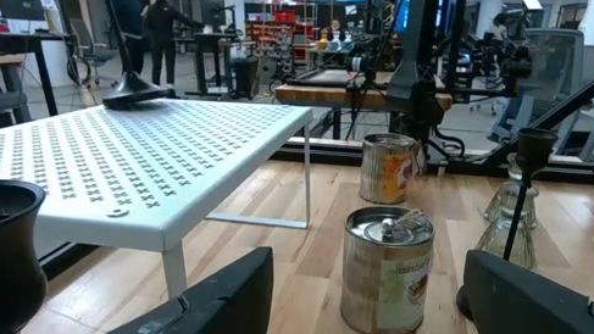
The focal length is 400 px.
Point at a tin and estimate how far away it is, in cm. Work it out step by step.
Pixel: (389, 270)
Endpoints: (342, 269), (427, 275)
Span in the image = √((427 − 342)² + (275 − 269)²) = 85 px
Actual span ≈ 7.0 cm
Depth = focal length × actual span / span in the image = 400 × 7.0 / 85 = 32.9 cm
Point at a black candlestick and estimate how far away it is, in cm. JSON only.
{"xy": [534, 152], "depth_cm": 31.0}
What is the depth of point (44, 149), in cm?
30.3
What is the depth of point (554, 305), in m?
0.073
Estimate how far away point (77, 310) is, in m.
0.345
